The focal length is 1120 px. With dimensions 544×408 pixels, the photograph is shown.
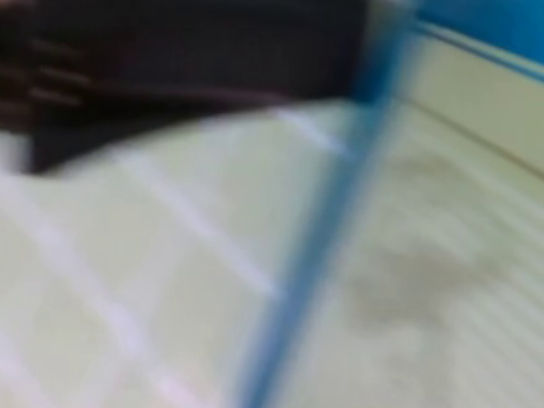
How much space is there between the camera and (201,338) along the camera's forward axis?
29.1 centimetres

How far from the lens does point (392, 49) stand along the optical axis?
0.255 m

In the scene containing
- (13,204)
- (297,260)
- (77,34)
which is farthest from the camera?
(13,204)

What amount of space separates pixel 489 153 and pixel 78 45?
0.084 m

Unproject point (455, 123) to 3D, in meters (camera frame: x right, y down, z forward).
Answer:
(0.039, -0.017, 0.237)

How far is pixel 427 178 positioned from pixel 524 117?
0.027 meters

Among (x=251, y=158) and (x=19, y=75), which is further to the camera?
(x=251, y=158)

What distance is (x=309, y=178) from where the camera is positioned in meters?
0.270

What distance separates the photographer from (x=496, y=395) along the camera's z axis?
0.220 m

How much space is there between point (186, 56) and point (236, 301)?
0.082m

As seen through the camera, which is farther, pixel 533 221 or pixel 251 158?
pixel 251 158

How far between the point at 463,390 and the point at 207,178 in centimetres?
10.2

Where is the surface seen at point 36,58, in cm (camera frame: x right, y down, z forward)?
(-4.3, -2.7, 21.2)

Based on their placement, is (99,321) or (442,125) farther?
(99,321)

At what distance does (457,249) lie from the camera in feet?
0.763

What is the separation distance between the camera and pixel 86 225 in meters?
0.338

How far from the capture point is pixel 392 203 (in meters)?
0.247

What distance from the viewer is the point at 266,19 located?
0.226m

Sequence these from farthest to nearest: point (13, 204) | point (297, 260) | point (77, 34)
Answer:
point (13, 204) → point (297, 260) → point (77, 34)

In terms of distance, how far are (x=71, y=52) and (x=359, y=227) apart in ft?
0.254

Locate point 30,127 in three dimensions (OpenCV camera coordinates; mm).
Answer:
(-45, -15, 219)

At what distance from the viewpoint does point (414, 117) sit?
245mm

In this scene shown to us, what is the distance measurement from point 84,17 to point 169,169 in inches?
4.09
